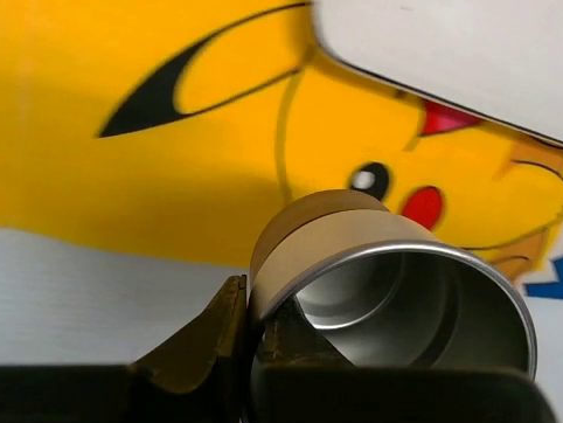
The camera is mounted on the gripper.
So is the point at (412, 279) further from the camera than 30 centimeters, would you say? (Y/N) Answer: N.
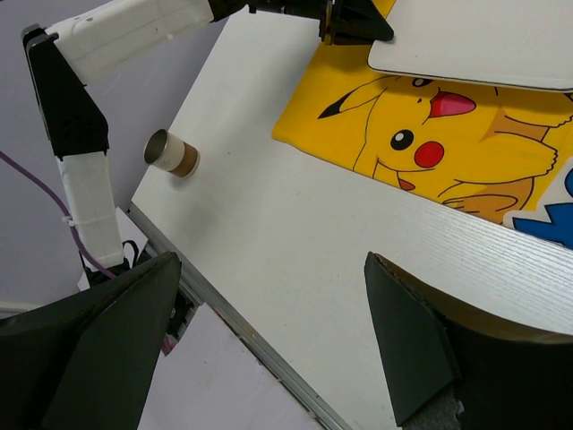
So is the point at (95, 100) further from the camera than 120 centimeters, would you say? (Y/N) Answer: N.
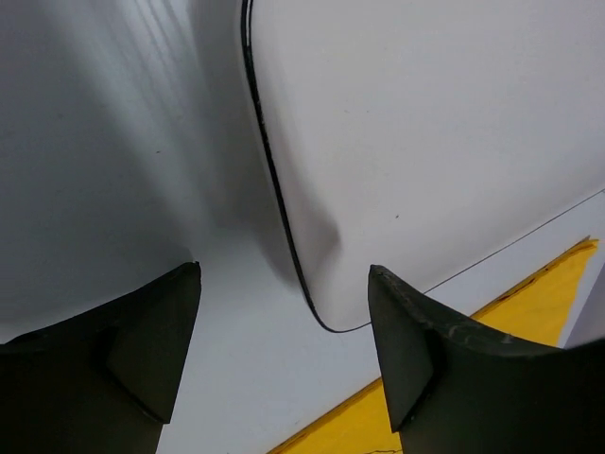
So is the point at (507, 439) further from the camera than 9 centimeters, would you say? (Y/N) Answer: N.
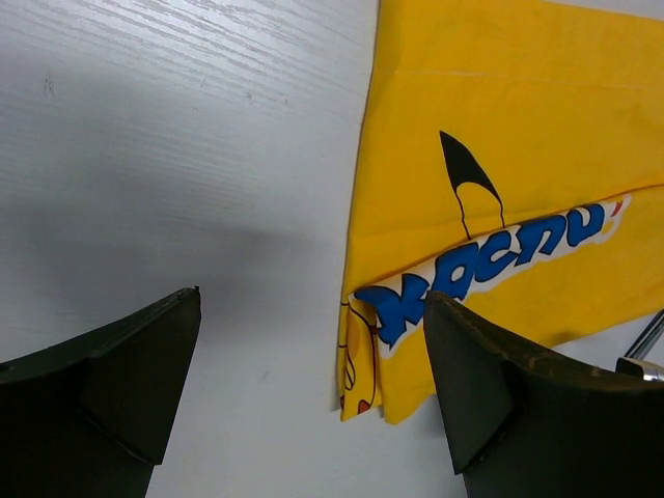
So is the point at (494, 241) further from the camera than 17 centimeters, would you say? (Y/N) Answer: Y.
